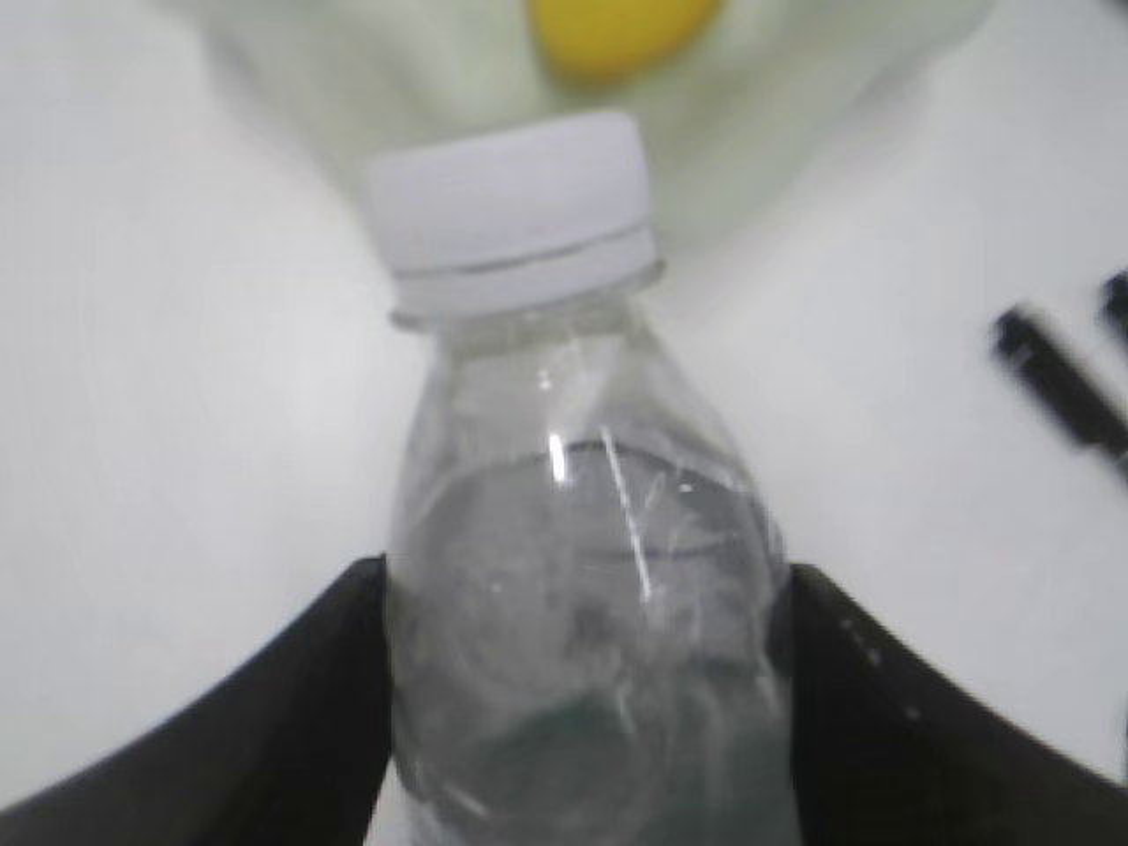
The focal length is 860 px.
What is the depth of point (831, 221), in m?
0.223
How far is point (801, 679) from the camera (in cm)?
10.3
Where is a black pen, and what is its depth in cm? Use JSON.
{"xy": [1031, 353], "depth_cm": 22.3}
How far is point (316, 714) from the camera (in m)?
0.084
